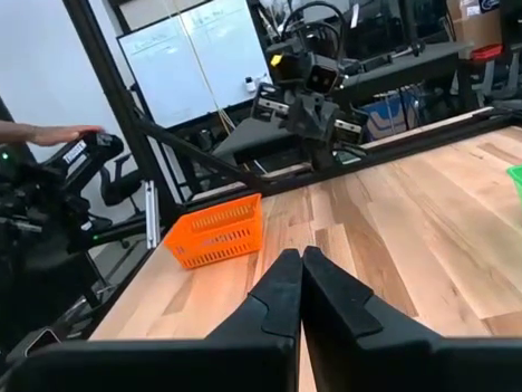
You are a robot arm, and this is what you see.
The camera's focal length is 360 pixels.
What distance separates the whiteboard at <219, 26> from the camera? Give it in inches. Around 110.8 in.
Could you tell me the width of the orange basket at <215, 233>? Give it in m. About 0.150 m across.
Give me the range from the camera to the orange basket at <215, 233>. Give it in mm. Somewhere near 542 mm.
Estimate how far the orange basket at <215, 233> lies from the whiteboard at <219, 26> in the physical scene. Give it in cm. About 269.8 cm.
